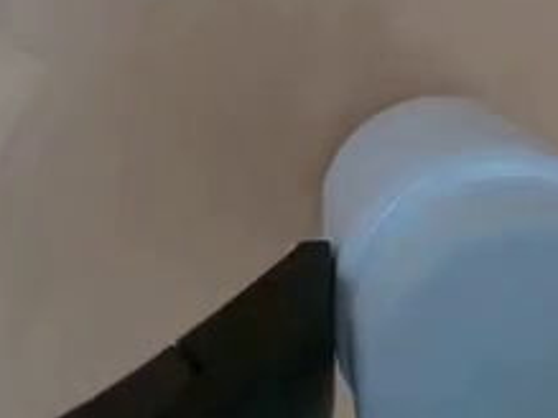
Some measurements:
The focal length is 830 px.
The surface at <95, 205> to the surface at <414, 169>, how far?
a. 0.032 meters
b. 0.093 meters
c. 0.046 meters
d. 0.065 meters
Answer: d. 0.065 meters
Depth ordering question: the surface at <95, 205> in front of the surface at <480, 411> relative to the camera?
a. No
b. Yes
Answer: a. No
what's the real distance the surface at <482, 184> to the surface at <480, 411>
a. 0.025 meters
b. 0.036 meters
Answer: a. 0.025 meters
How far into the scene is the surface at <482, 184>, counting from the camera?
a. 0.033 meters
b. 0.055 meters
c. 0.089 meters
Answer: c. 0.089 meters
